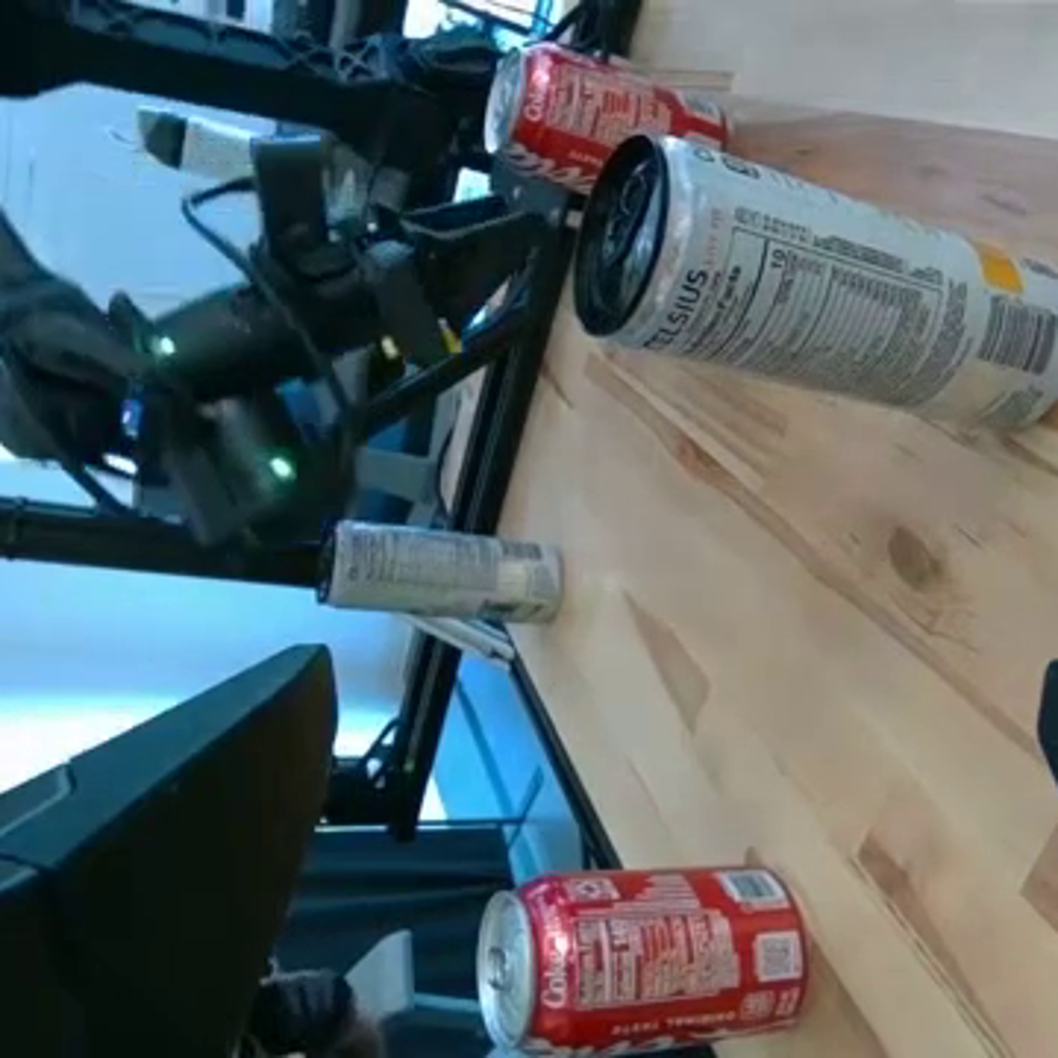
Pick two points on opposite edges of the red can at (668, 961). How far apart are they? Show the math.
Actual size: about 13.0 cm
Edges: (479, 966), (805, 958)
Size in pixels = sqrt((805 - 479)^2 + (966 - 958)^2) = 326 px
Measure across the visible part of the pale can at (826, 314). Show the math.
Actual size: about 5.3 cm
Edges: (808, 386), (855, 201)
Size in pixels = sqrt((855 - 808)^2 + (386 - 201)^2) = 191 px
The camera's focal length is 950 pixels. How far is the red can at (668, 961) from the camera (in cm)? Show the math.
Distance = focal length * actual size / size in pixels = 950 * 13.0 / 326 = 37.9 cm
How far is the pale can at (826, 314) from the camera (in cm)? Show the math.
Distance = focal length * actual size / size in pixels = 950 * 5.3 / 191 = 26.4 cm
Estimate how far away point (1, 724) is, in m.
2.97
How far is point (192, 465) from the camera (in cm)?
45.1
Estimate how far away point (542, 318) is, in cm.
75.4
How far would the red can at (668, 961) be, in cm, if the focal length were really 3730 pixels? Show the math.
Distance = focal length * actual size / size in pixels = 3730 * 13.0 / 326 = 148.7 cm
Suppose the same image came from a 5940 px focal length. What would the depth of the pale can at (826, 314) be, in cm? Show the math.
Distance = focal length * actual size / size in pixels = 5940 * 5.3 / 191 = 164.8 cm
